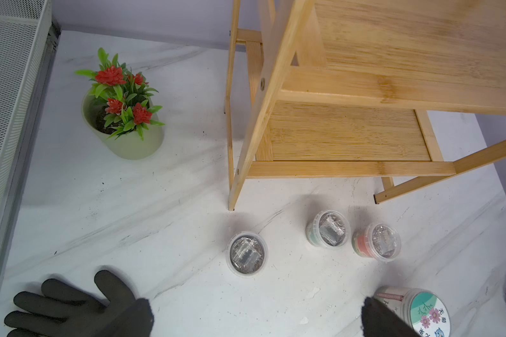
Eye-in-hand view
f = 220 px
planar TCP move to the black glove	28 centimetres to the left and 21 centimetres down
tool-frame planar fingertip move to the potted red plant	21 centimetres to the left and 4 centimetres up
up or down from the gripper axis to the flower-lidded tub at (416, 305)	Down
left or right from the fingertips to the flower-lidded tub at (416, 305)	Right
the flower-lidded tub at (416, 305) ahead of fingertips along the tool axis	17 centimetres
